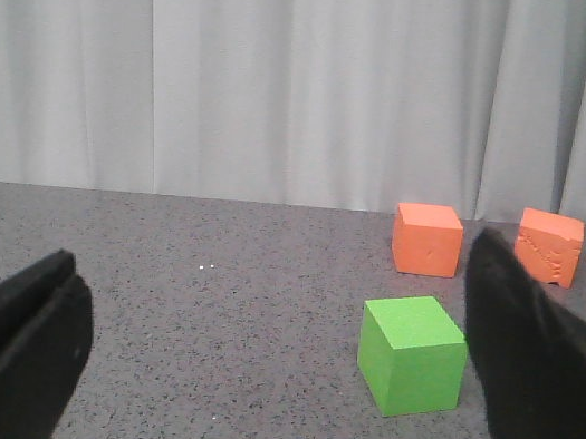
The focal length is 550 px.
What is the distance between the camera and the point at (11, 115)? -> ~73.1 cm
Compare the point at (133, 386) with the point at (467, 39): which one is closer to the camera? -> the point at (133, 386)
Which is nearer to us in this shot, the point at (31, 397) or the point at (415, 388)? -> the point at (31, 397)
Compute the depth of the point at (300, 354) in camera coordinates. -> ~47.8 cm
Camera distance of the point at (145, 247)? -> ~62.7 cm
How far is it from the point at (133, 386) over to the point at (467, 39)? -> ~53.9 cm
